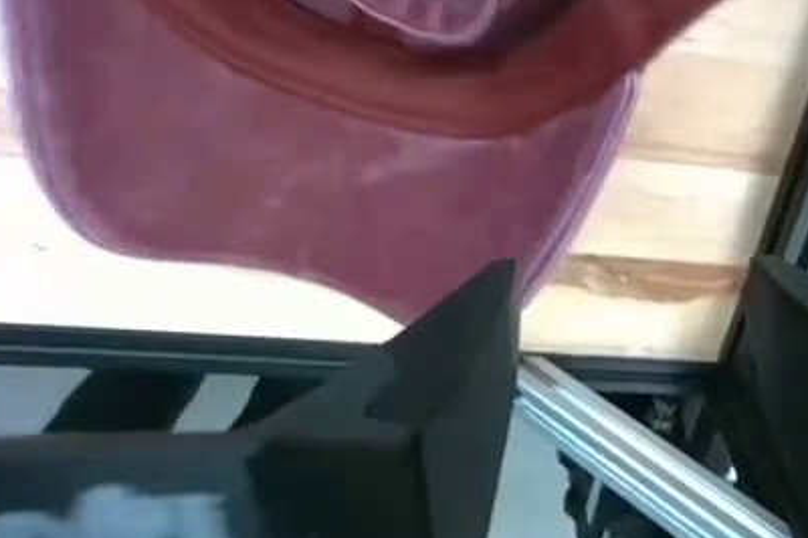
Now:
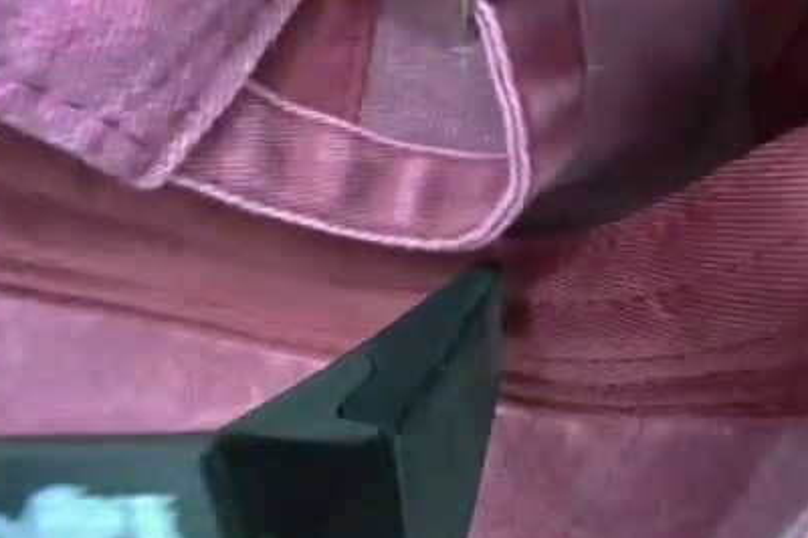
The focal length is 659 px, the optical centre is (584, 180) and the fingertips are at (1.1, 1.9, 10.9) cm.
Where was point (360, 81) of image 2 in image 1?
out of view
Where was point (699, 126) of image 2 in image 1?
out of view
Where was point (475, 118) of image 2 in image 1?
out of view
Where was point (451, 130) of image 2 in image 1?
out of view
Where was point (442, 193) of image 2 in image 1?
[452, 16]
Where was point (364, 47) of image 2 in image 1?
out of view
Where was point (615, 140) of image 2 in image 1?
out of view
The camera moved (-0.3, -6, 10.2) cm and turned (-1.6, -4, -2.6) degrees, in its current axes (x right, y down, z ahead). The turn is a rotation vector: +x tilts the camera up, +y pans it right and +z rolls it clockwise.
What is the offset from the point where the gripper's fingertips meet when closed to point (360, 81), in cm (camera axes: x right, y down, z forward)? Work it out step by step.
Same point in image 1: out of view, so can't triangulate
Depth by eye ~ 9.6 cm
Right of the camera = (x - centre x) * depth / focal length = (360 - 584) * 9.6 / 659 = -3.3 cm
Down from the camera = (y - centre y) * depth / focal length = (81 - 180) * 9.6 / 659 = -1.4 cm
Offset = (right, down, depth) - fingertips = (-3.3, -1.4, 9.6) - (1.1, 1.9, 10.9) = (-4.4, -3.3, -1.3) cm
Between the fingers? no
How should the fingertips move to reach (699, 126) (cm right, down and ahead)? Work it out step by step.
Same point in image 1: out of view, so can't triangulate
Depth by eye ~ 10.9 cm
Right of the camera = (x - centre x) * depth / focal length = (699 - 584) * 10.9 / 659 = 1.9 cm
Down from the camera = (y - centre y) * depth / focal length = (126 - 180) * 10.9 / 659 = -0.9 cm
Offset = (right, down, depth) - fingertips = (1.9, -0.9, 10.9) - (1.1, 1.9, 10.9) = (0.8, -2.8, 0.0) cm
Between the fingers? no
